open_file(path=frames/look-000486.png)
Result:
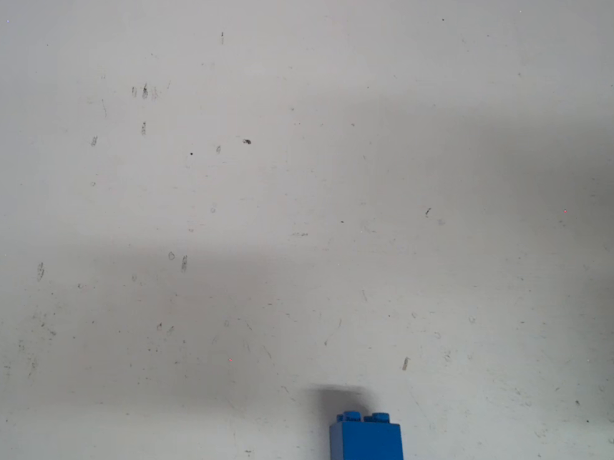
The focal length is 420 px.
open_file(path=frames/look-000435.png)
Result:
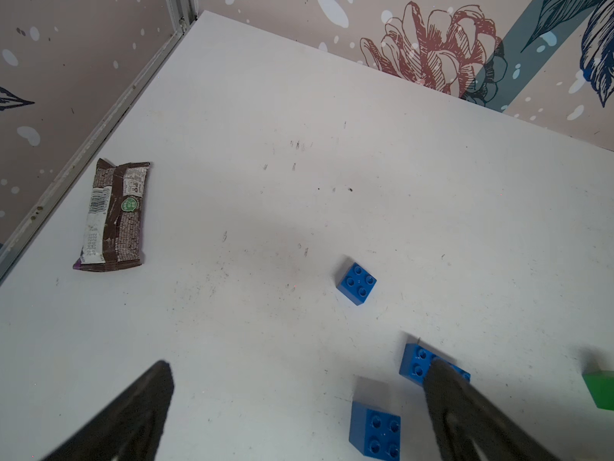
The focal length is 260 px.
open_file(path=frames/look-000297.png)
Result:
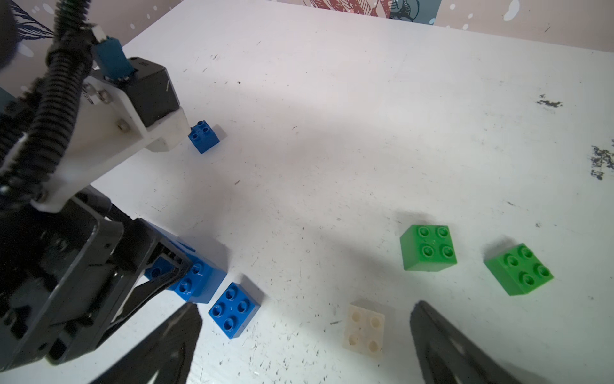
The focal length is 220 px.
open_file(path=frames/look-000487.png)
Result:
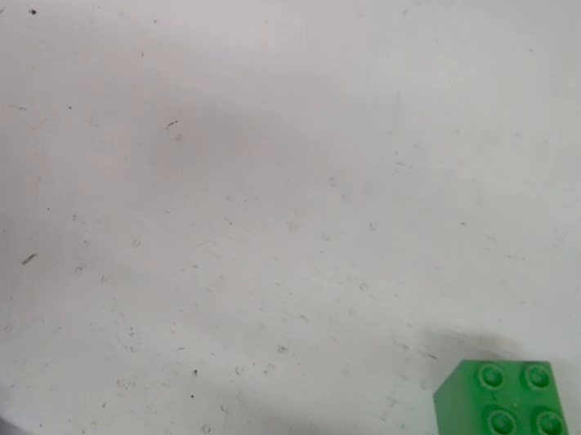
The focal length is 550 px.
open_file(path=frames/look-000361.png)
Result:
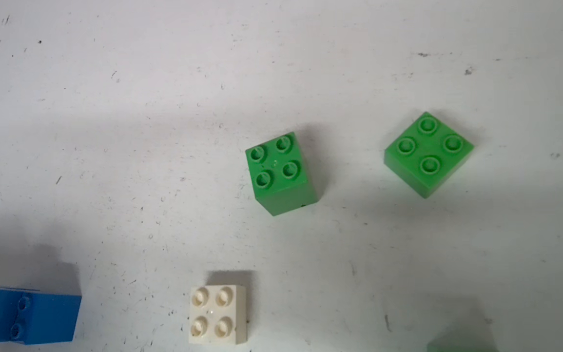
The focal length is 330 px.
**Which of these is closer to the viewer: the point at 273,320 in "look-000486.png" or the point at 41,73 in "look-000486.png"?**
The point at 273,320 in "look-000486.png"

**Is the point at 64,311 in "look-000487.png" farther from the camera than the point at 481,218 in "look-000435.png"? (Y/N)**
N

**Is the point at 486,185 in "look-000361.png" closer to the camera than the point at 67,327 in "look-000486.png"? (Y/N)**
Y

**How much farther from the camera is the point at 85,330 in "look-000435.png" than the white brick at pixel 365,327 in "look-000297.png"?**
2.5 inches

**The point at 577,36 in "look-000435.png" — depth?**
16.0 inches

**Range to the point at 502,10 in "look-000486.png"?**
18.0 inches

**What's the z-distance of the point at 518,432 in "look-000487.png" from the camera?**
7.9 inches

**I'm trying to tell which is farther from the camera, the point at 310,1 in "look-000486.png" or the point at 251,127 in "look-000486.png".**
The point at 310,1 in "look-000486.png"

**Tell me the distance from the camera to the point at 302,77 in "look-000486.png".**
14.9 inches

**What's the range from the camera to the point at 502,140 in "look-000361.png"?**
8.2 inches

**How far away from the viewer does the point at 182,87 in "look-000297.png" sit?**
15.2 inches

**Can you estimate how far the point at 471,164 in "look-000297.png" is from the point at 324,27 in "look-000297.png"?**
14.4 inches

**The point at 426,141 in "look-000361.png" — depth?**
7.8 inches

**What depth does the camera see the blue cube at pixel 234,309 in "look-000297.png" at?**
7.7 inches

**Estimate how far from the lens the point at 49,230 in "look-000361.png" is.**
10.7 inches

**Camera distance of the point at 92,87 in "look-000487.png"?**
13.3 inches

